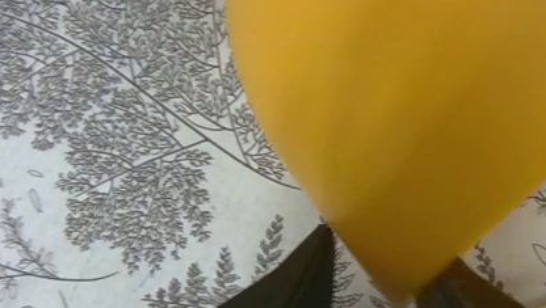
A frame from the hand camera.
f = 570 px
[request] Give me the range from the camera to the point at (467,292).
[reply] 9.4 centimetres
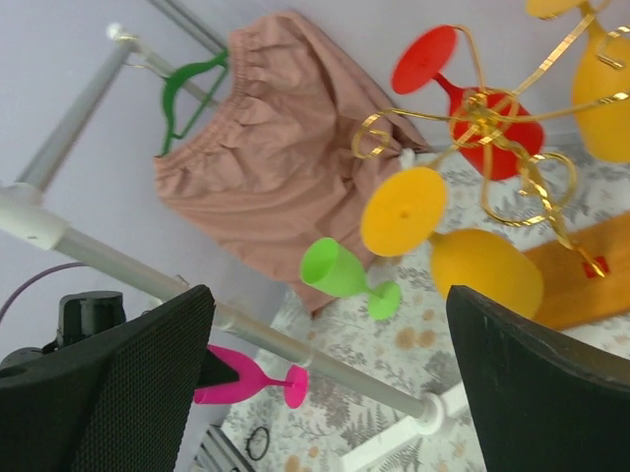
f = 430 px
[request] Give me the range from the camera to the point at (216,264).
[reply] 93.0 centimetres
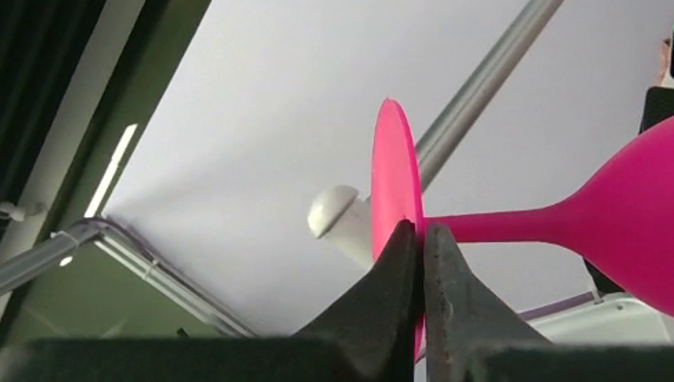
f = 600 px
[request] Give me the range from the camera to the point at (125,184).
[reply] 103.2 centimetres
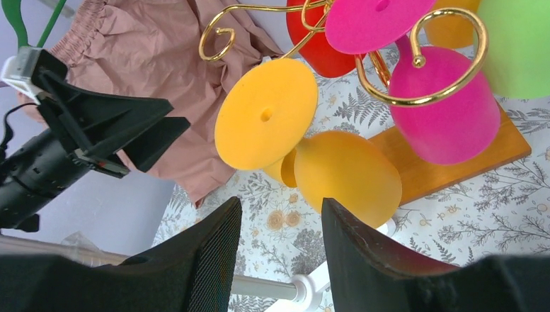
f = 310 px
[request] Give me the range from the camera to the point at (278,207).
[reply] 59.5 centimetres
